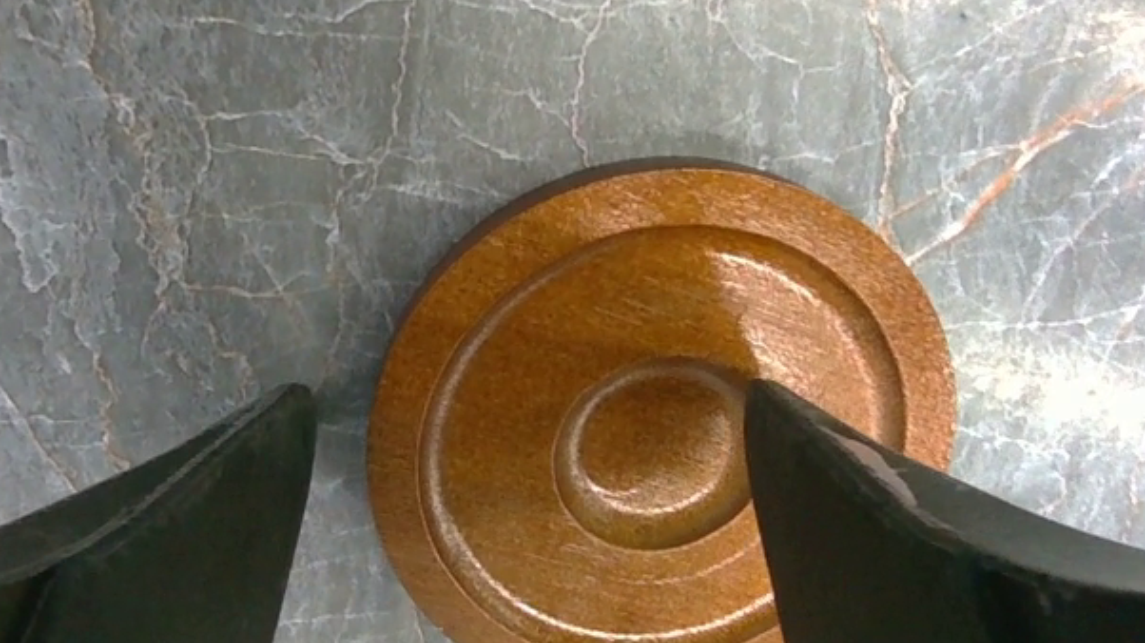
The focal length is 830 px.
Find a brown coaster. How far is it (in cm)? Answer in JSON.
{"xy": [672, 278], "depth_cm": 14.4}
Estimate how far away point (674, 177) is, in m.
0.136
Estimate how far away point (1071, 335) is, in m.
0.166
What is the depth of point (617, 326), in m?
0.146
